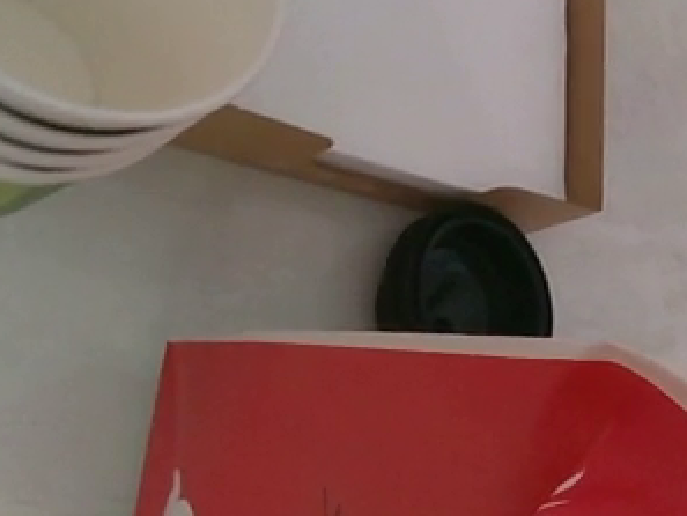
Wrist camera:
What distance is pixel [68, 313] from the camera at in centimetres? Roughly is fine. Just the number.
34
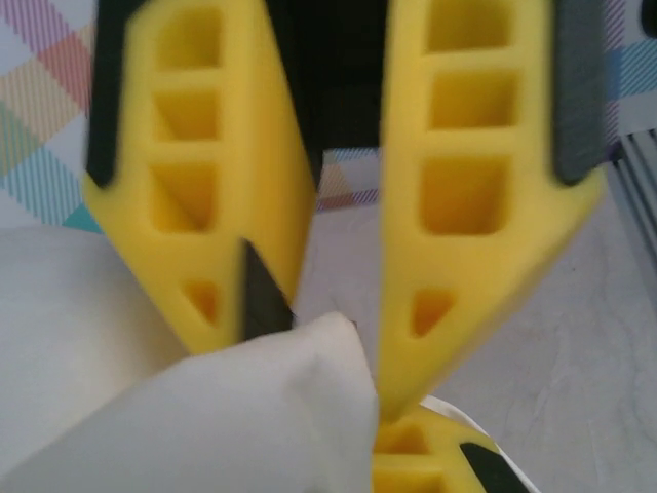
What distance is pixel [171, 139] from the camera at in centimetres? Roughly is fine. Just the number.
6
